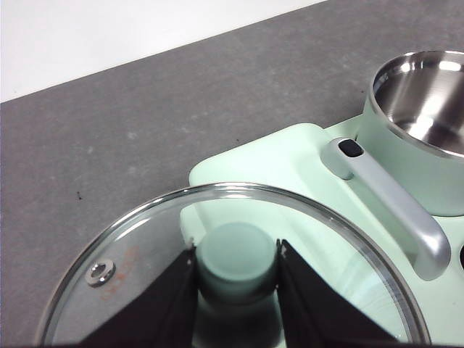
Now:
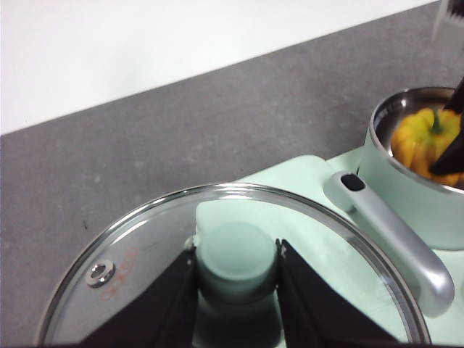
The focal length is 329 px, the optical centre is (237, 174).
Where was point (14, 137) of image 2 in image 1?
[4, 108]
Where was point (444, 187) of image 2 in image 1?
[444, 151]
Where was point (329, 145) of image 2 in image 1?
[328, 114]
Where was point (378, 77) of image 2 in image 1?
[378, 45]
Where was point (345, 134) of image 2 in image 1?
[343, 103]
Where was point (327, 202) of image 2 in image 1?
[324, 171]
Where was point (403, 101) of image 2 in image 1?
[404, 65]
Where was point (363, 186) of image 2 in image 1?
[361, 152]
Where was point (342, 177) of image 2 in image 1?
[340, 144]
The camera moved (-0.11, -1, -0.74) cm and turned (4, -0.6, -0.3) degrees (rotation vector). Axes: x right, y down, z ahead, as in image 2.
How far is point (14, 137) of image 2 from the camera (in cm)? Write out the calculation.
In image 1: (4, 108)
Lens distortion: small
Without the rotation = (4, 108) rotated by (-4, 0.6, 0.3) degrees = (12, 131)
Disparity in y = 131 - 137 = -6 px, too small to triangulate
Depth ≈ 59.3 cm
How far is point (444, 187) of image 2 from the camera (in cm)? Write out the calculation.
In image 1: (444, 151)
Lens distortion: small
Without the rotation = (444, 151) rotated by (-4, 0.6, 0.3) degrees = (448, 175)
Disparity in y = 175 - 187 = -12 px
Pixels from centre = 175 - 174 = 1 px
Depth = (focal length · move down - pixels from centre · move ahead) / disparity = (329 · (-1) - 1 · (-0.74)) / (-12) = (-329 - (-0.74)) / (-12) = -328.26 / (-12) = 27.4 cm
